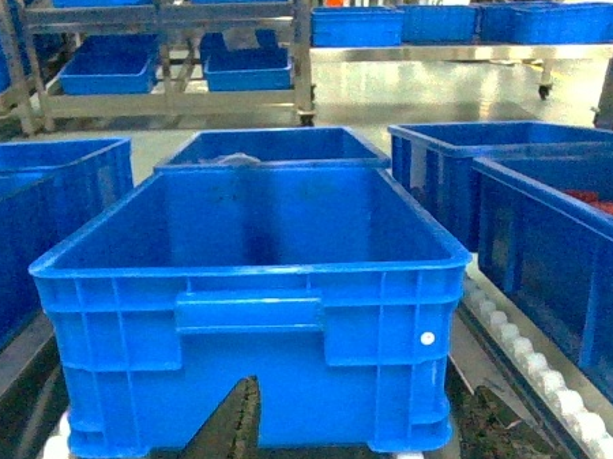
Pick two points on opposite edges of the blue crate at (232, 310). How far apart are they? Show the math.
Real size ≈ 29.6 cm
Opposite edges: (47, 314), (455, 306)
Size in the image = √((455 − 47)² + (314 − 306)²) = 408 px
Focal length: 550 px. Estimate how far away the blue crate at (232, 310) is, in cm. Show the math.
Depth = focal length × real size / size in the image = 550 × 29.6 / 408 = 39.9 cm
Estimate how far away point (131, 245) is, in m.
0.62
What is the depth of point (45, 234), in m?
0.78
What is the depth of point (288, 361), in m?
0.41
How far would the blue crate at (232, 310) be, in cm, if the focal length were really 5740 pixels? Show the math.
Depth = focal length × real size / size in the image = 5740 × 29.6 / 408 = 416.4 cm
